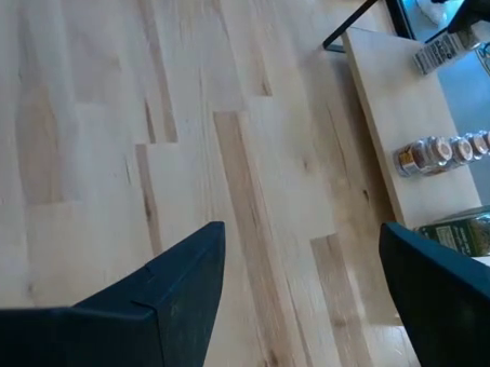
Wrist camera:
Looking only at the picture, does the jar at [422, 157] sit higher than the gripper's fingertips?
Yes

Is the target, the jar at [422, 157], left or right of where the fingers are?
Right

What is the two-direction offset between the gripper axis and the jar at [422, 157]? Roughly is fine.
Right 7 inches, down 3 inches

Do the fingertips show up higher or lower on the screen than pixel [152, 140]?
Lower

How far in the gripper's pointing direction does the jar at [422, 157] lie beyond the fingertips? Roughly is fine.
12 inches

